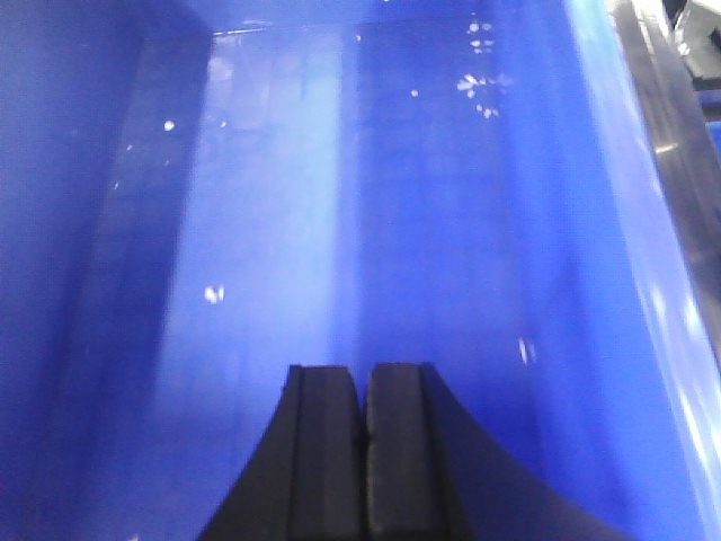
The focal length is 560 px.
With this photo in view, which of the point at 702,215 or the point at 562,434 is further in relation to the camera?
the point at 702,215

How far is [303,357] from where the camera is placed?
0.361 metres

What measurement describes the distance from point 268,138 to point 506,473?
0.412m

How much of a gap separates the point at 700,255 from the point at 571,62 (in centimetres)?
15.8

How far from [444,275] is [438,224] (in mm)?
42

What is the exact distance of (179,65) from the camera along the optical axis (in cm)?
50.9

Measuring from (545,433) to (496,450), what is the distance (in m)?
0.261

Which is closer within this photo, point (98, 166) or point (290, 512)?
point (290, 512)

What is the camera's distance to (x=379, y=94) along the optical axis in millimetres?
475

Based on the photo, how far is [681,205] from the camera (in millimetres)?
346

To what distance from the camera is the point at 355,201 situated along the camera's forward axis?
421 mm

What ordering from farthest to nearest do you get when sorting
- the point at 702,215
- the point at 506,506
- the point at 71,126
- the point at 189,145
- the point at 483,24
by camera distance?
1. the point at 483,24
2. the point at 189,145
3. the point at 71,126
4. the point at 702,215
5. the point at 506,506

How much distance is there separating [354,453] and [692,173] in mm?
388

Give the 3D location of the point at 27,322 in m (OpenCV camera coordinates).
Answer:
(-0.205, 0.044, 0.346)

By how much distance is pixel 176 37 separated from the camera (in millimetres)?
527

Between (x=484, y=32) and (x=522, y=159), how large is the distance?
178mm

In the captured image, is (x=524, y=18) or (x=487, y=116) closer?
(x=524, y=18)

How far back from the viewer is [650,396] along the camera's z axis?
7.44 inches

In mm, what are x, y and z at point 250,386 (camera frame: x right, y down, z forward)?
(-70, 86, 355)

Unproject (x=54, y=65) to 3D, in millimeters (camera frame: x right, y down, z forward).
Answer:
(-210, -126, 387)

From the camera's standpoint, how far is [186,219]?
42.5cm

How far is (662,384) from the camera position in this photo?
0.586 feet

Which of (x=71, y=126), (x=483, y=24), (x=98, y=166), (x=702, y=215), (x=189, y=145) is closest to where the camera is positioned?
(x=702, y=215)
